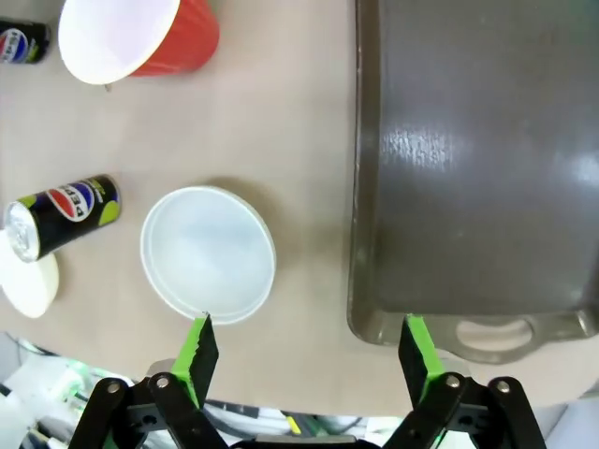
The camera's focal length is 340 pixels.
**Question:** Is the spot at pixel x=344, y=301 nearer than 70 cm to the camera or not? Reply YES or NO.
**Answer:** YES.

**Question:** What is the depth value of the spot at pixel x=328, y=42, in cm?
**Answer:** 23.9 cm.

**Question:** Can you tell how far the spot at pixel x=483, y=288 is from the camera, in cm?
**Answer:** 27.7 cm.

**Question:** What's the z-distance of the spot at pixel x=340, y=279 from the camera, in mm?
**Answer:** 295 mm.

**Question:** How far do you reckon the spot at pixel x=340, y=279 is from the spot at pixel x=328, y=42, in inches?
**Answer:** 7.8 in.

